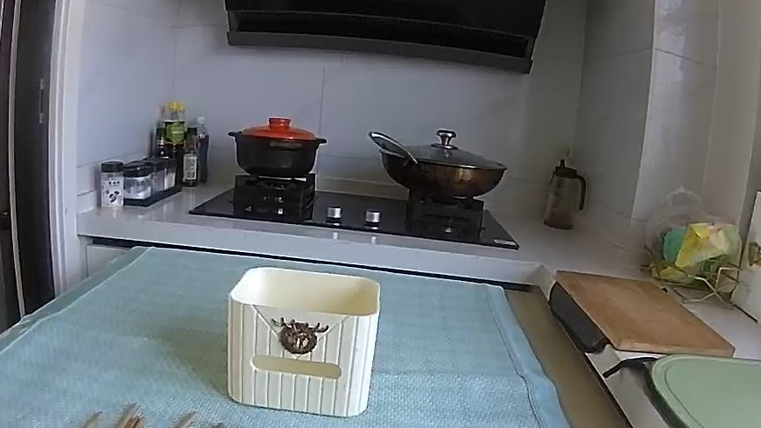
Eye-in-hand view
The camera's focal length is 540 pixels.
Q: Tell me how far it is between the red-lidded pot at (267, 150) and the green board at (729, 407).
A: 111.5 centimetres
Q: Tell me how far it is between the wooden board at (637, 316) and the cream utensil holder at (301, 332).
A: 53.6 centimetres
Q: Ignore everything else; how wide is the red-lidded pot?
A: 20.3 centimetres
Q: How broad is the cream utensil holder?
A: 15.7 centimetres
